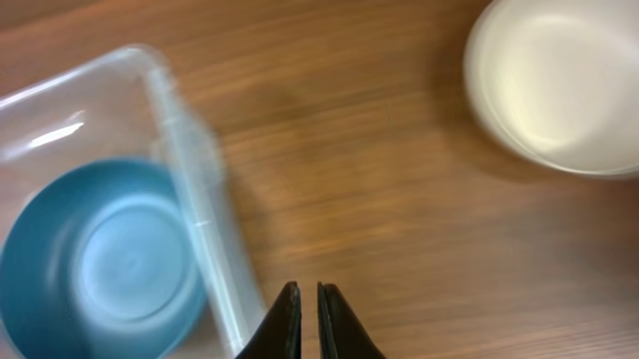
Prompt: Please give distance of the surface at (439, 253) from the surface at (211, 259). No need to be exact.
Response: roughly 24 centimeters

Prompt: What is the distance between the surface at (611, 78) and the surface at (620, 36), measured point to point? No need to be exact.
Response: I get 4 centimeters.

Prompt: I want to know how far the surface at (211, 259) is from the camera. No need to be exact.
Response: It's roughly 34 centimeters from the lens.

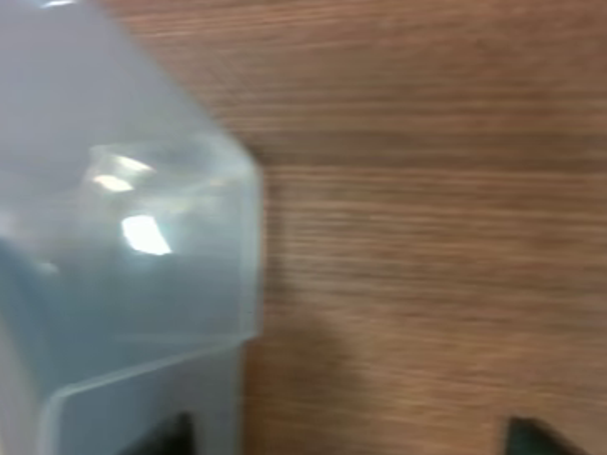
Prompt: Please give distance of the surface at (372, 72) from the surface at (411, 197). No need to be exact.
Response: roughly 5 centimeters

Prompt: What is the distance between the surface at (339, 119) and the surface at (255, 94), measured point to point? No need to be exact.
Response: I get 3 centimeters.

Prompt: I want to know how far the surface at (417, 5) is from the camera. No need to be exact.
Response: It's roughly 19 centimeters from the lens.

